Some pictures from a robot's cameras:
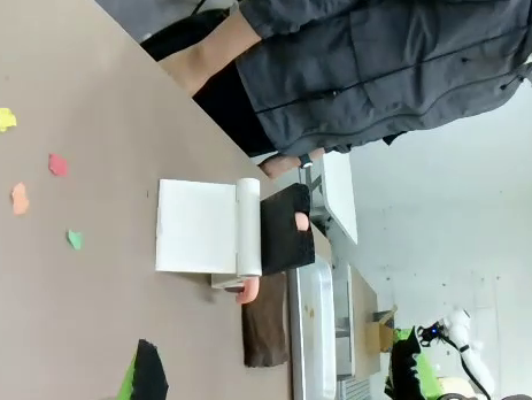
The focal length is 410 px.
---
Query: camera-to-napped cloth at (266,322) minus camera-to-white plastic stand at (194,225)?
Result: 0.200 m.
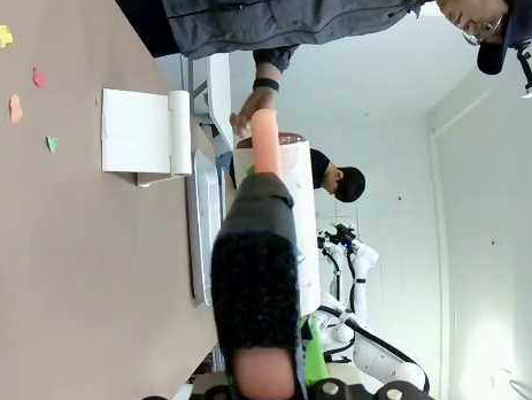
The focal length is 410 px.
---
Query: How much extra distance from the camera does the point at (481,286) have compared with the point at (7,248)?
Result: 2.948 m.
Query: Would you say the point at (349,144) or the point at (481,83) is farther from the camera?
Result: The point at (349,144).
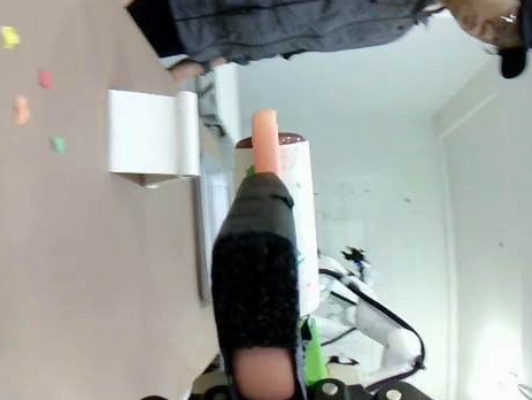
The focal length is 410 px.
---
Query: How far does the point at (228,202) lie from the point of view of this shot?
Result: 1.283 m.
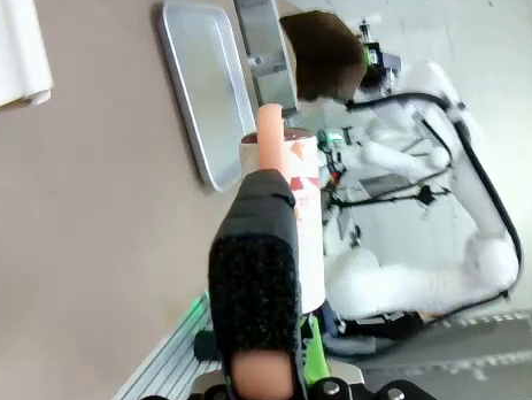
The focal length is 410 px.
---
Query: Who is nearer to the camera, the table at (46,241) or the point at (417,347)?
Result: The table at (46,241).
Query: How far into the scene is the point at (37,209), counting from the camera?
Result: 0.390 m.
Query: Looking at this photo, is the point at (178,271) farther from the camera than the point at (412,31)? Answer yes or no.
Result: No.
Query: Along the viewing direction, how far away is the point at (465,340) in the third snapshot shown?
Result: 3.567 m.
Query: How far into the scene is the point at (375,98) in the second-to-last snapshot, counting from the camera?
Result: 4.051 m.
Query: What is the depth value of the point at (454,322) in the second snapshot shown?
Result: 3.669 m.
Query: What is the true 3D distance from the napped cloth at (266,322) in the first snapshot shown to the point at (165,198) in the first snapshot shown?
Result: 0.301 m.
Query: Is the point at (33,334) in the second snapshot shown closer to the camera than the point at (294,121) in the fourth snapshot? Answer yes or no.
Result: Yes.
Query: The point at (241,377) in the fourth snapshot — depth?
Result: 0.090 m.
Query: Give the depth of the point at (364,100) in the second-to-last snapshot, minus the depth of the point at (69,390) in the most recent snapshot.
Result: 3.737 m.
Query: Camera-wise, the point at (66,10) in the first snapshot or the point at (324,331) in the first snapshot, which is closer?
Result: The point at (66,10) in the first snapshot.
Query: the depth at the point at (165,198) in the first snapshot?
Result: 0.450 m.
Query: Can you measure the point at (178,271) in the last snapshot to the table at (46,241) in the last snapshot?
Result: 0.269 m.
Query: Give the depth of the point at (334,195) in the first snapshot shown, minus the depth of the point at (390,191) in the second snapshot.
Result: -2.781 m.
